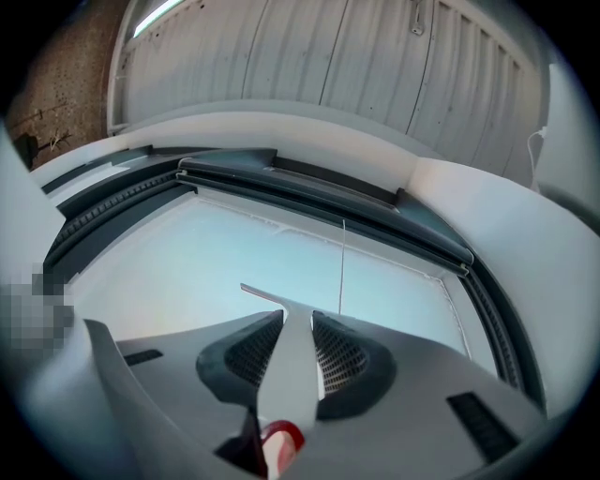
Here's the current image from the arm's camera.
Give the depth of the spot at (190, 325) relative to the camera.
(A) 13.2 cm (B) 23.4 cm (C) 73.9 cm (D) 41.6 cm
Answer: A
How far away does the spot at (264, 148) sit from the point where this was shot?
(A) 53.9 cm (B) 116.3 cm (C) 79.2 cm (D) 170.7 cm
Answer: C
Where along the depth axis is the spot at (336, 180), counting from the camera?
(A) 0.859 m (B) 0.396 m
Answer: A
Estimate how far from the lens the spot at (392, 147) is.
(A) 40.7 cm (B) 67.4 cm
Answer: B
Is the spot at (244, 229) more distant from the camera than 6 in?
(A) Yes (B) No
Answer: A
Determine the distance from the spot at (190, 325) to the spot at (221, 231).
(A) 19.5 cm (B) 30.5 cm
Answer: A
